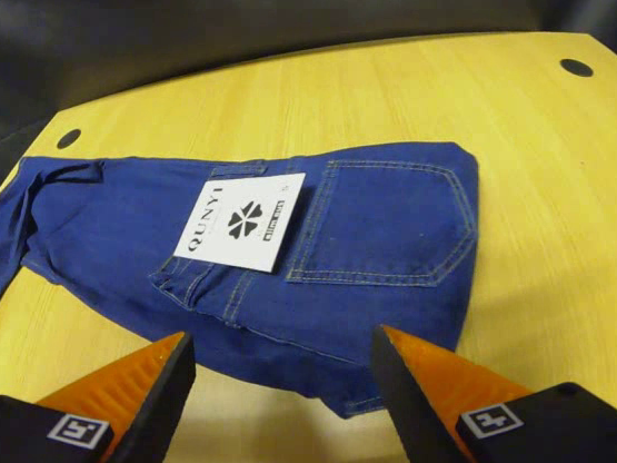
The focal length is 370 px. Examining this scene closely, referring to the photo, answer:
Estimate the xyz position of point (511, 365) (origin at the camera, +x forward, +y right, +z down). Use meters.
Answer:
(0.207, 0.144, 0.112)

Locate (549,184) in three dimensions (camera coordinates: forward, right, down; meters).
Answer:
(0.296, 0.243, -0.044)

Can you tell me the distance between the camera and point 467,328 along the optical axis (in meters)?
0.23

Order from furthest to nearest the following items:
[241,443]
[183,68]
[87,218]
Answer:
[183,68] > [87,218] > [241,443]

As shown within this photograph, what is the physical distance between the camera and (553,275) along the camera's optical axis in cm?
23.9

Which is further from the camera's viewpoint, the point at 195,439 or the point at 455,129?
the point at 455,129

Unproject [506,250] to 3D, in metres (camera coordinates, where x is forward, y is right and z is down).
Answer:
(0.264, 0.164, 0.023)

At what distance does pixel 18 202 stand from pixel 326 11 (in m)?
0.54

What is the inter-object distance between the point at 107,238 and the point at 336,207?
24.5 cm

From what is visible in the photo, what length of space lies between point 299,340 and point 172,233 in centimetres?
17.9

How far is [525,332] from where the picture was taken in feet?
0.72

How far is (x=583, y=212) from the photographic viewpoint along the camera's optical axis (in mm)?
267

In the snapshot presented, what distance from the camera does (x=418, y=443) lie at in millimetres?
86

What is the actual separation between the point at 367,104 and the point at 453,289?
302mm

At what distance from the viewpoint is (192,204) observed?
1.116 feet

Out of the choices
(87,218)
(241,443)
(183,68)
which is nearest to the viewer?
(241,443)

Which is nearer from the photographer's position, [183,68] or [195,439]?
[195,439]

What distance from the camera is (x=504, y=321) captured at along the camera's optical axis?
0.751 ft

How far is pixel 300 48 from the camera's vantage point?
1.647 feet

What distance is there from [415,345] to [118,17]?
0.61m

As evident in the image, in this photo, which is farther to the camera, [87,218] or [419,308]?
[87,218]

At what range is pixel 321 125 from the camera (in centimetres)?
41.0

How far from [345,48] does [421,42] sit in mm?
127
